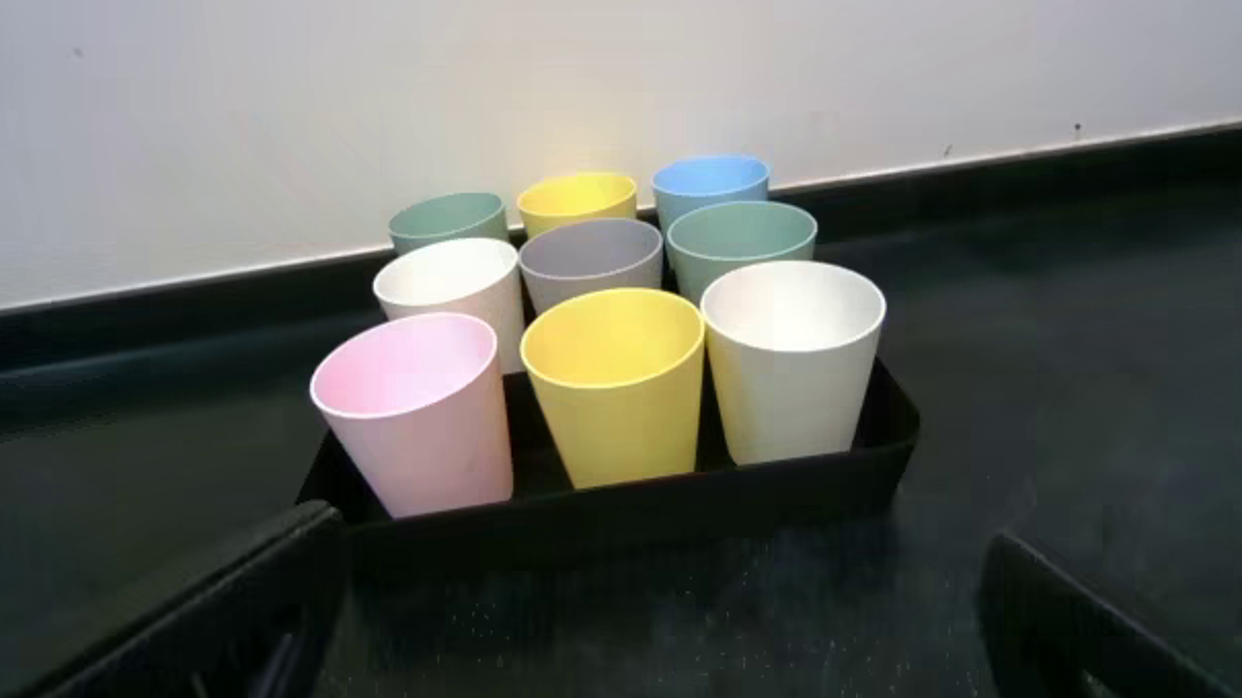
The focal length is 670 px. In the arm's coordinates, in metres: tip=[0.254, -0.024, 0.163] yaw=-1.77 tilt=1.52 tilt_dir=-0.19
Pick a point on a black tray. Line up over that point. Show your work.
Black tray: pixel (848, 473)
Spot straight below the gripper: below the image
Error right in the image ≈ 0.066 m
Error up in the image ≈ 0.142 m
Image right, in the arm's axes = (cos(yaw), sin(yaw)) = (cos(-1.77), sin(-1.77)) = (-0.198, -0.980)
Image up, in the arm's axes = (-sin(yaw), cos(yaw)) = (0.980, -0.198)
Move = error right * image right + error up * image up = 0.066 * (-0.198, -0.980) + 0.142 * (0.980, -0.198) = (0.126, -0.093) m
New position = tip + move = (0.254, -0.024) + (0.126, -0.093) = (0.380, -0.117) m
Distance to move = sqrt(0.126^2 + (-0.093)^2) = 0.157 m
Already lined up (within 0.02 m)? 0.157 >= 0.02, so no
